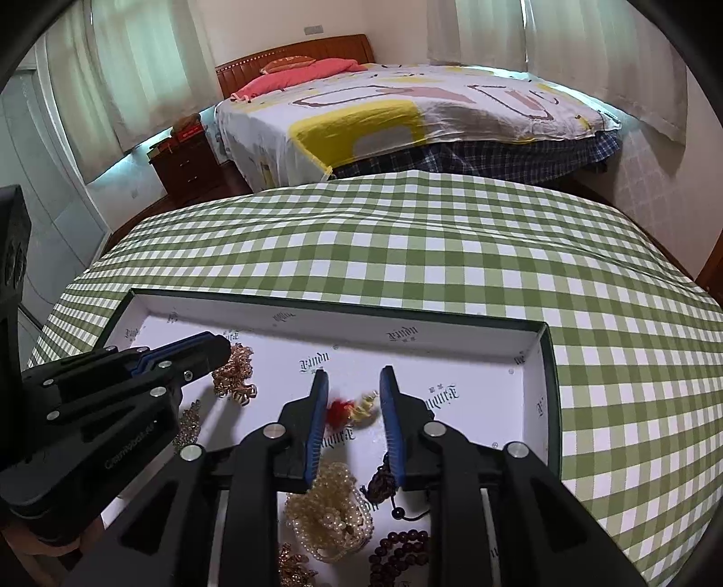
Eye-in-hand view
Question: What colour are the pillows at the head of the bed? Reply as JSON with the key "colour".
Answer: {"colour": "red"}

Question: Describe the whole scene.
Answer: A black gripper is held over a shallow, white-lined box containing beaded pieces and other small items, on a surface covered with a green and white checked cloth. Behind it is a bedroom with a wooden-headed bed, pale curtains and a small dark cabinet in the corner.

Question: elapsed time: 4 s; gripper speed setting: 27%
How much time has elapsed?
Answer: 4 seconds have elapsed.

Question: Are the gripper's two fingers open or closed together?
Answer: The gripper's two fingers are open, with a gap between them.

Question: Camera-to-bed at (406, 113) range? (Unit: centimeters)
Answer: 35.5cm.

